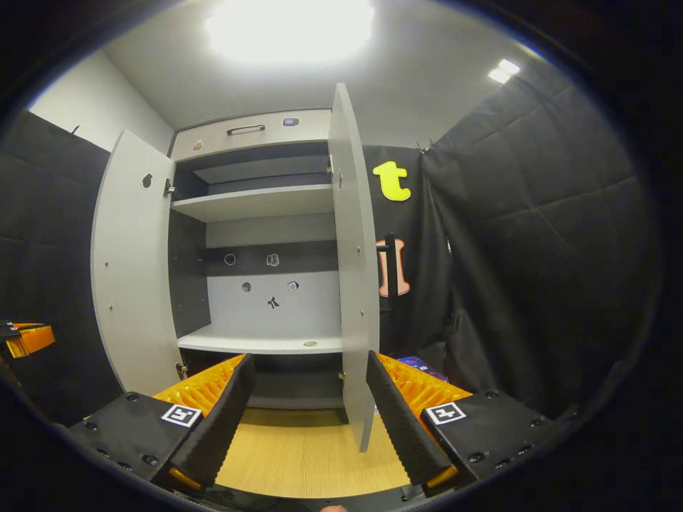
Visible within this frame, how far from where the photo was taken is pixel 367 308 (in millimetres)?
291

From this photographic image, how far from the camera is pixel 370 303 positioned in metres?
0.283

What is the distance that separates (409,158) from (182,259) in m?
1.379

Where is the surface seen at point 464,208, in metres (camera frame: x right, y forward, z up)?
(0.630, 1.021, 0.270)

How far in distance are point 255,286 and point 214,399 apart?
82.9 centimetres

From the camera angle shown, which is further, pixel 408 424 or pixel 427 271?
pixel 427 271

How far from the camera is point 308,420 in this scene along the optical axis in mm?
548

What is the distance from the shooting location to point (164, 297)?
0.496 metres

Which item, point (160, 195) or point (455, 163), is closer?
point (160, 195)

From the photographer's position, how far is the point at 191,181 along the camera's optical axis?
666 mm

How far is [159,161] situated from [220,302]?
0.661 m

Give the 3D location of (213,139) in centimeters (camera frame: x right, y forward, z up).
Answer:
(-39.5, 56.0, 43.4)

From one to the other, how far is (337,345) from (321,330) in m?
0.208

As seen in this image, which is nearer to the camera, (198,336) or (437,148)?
(198,336)

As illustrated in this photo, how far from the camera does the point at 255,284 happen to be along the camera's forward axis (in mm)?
852

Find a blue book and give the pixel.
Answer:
[415,363]

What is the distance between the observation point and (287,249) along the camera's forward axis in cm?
87.5

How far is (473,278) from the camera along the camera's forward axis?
98.3 centimetres
